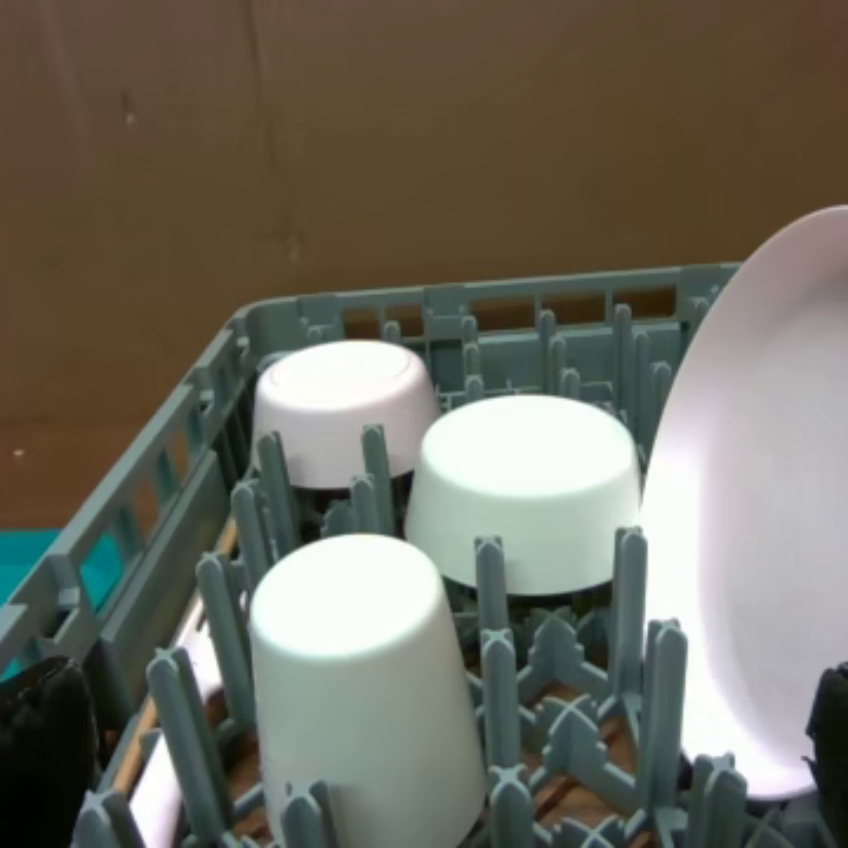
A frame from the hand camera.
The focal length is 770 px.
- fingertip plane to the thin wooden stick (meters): 0.14
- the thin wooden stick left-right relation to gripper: left
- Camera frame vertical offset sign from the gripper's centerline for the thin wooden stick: down
